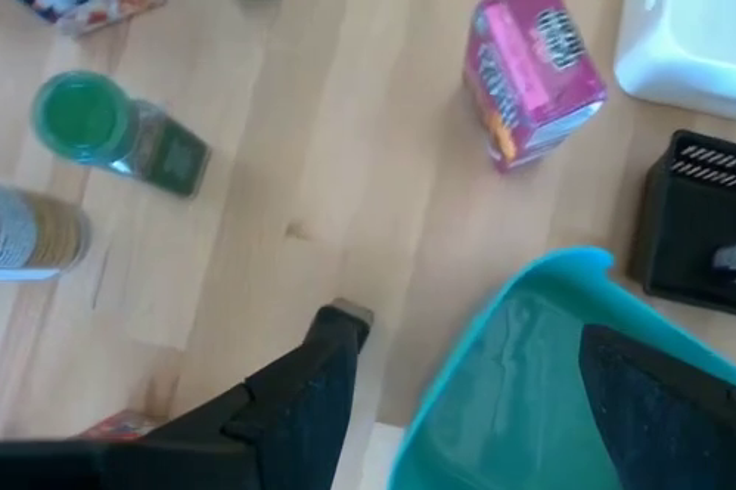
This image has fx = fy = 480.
<question>Would the centre of the photo get closer to the teal basket at (x=505, y=467) if the teal basket at (x=505, y=467) were nudged slightly rightward?</question>
<answer>no</answer>
<question>Pulling the green-lidded jar at (x=103, y=130) to centre it in the picture: is the trailing edge its left or right side?</question>
<answer>left</answer>
<question>On a centred gripper, which side is a bumper pad against the green-lidded jar at (x=103, y=130) least needed, right or left?</question>
<answer>right</answer>
